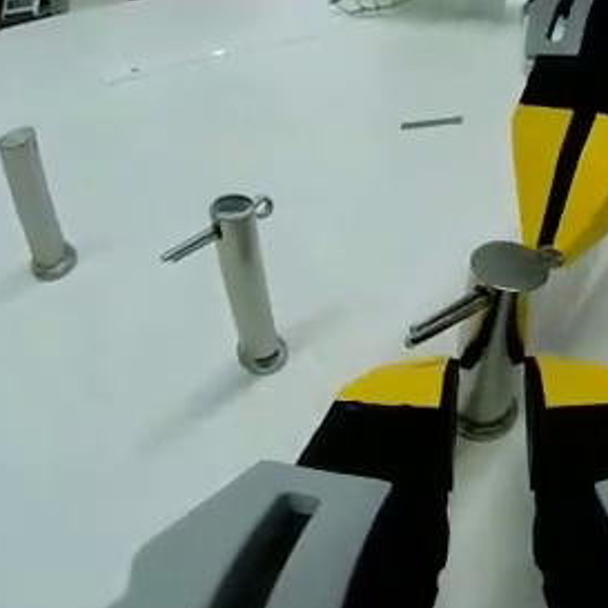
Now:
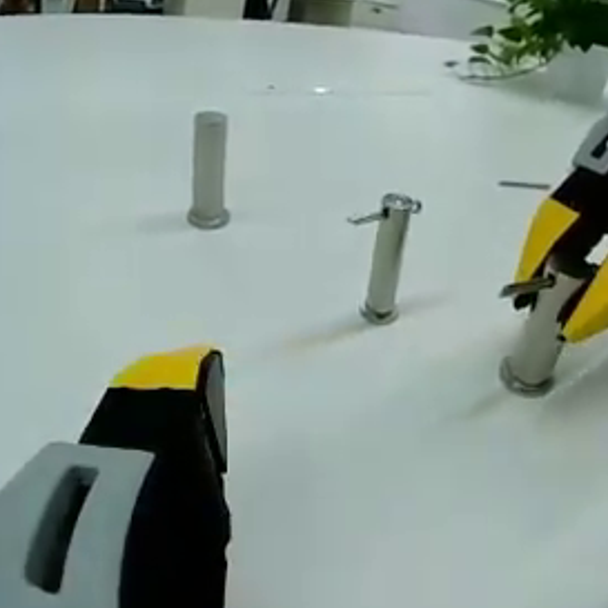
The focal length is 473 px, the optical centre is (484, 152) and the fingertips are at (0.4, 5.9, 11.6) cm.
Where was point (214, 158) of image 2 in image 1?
[33, 187]
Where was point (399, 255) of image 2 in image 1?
[256, 275]
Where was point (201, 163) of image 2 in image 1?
[20, 197]
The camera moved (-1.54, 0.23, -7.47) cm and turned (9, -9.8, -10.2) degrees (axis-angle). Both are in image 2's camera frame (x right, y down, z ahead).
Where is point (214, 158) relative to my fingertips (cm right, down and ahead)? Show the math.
Same point in image 1: (33, 187)
Lens distortion: too large to triangulate
Depth by eye ≈ 22.8 cm
Right of the camera ≈ -14.8 cm
Down from the camera ≈ 0.4 cm
Offset = (right, down, depth) − fingertips = (-14.8, 0.4, 22.8) − (0.4, 5.9, 11.6) = (-15.2, -5.5, 11.2) cm
Would the fingertips close on that exact spot? no
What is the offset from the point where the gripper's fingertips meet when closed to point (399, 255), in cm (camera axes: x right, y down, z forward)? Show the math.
Same point in image 1: (256, 275)
Lens distortion: too large to triangulate
Depth by eye ≈ 20.5 cm
Right of the camera ≈ -3.8 cm
Down from the camera ≈ 4.6 cm
Offset = (right, down, depth) − fingertips = (-3.8, 4.6, 20.5) − (0.4, 5.9, 11.6) = (-4.2, -1.3, 8.9) cm
Would the fingertips close on that exact spot? no
